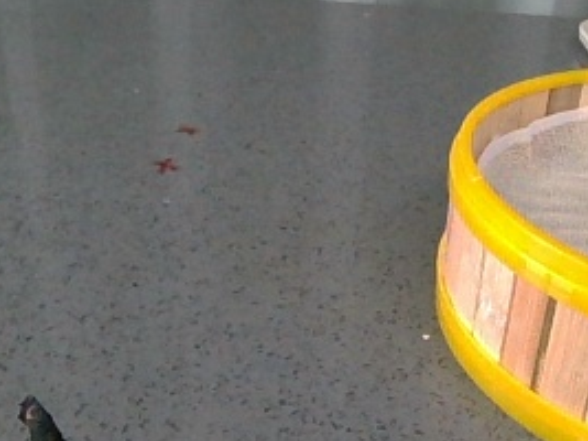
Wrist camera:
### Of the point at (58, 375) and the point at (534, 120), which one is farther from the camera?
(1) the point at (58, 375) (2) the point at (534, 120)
2

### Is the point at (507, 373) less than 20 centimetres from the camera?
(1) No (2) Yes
1

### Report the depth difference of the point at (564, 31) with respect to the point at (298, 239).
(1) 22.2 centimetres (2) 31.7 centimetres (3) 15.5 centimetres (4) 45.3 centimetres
2

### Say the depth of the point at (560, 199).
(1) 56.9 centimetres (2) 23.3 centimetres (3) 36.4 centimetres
3

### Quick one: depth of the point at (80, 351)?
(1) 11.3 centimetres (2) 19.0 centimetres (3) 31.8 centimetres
3

